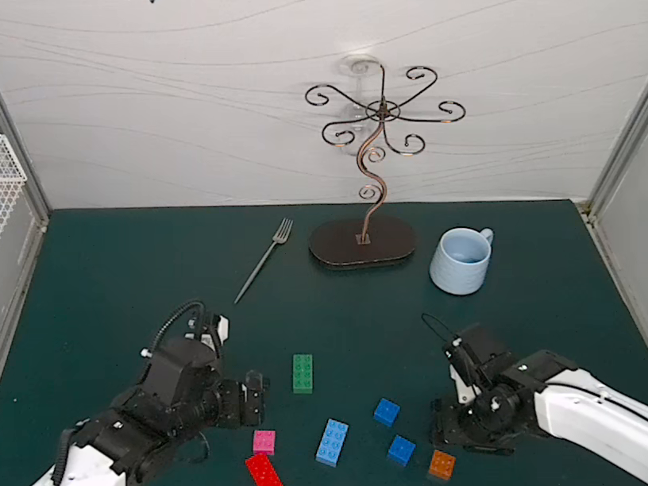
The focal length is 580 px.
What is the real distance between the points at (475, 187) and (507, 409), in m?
0.67
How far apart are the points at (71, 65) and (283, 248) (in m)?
0.51
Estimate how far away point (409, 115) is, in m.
0.95
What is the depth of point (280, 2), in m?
0.91
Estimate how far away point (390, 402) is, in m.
0.95
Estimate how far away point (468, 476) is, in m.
0.88
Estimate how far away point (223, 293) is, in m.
1.10
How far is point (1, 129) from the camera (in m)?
1.07
